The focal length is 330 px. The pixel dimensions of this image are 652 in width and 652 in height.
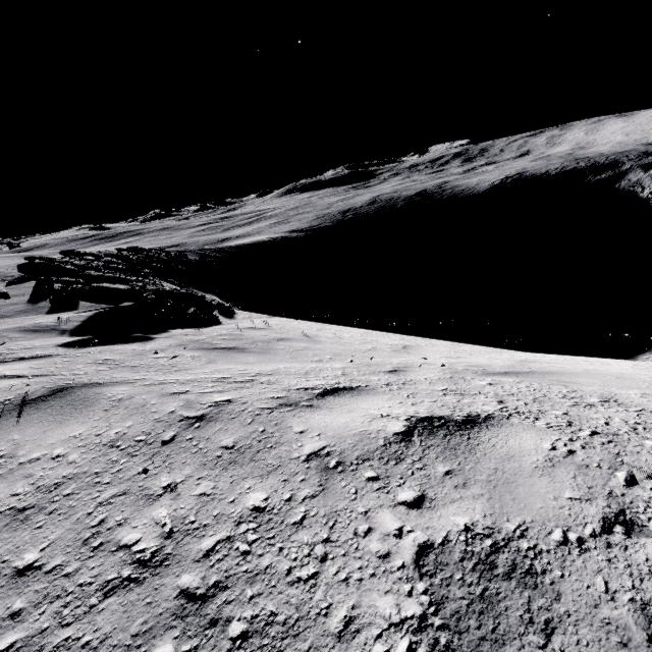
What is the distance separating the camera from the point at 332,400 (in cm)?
234

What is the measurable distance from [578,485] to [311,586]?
1.10 metres

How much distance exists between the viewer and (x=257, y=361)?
15.7ft

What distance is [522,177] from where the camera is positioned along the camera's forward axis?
236 feet

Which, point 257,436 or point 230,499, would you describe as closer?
point 230,499

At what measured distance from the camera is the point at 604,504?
1.21m

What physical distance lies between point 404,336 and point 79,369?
21.2 ft

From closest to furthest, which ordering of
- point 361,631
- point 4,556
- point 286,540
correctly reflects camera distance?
1. point 361,631
2. point 286,540
3. point 4,556

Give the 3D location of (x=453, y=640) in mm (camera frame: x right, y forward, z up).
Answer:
(357, 910, -877)

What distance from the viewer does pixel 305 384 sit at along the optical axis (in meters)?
3.00

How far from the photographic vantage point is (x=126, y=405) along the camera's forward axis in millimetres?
2320

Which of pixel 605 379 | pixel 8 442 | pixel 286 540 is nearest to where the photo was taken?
pixel 286 540

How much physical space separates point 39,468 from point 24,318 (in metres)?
9.05

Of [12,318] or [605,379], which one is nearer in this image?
[605,379]

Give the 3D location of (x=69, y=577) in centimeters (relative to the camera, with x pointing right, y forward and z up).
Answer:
(-95, 121, -94)

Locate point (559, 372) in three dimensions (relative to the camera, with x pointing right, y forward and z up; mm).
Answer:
(2911, 4059, -577)

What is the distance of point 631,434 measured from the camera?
1652mm

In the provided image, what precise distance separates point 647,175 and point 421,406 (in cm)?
8165

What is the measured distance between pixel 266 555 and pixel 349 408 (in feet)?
3.47

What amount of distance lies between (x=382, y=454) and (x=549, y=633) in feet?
2.62

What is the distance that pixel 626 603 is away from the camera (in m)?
0.94

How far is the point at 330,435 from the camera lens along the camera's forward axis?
69.3 inches

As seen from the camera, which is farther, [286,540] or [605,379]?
[605,379]
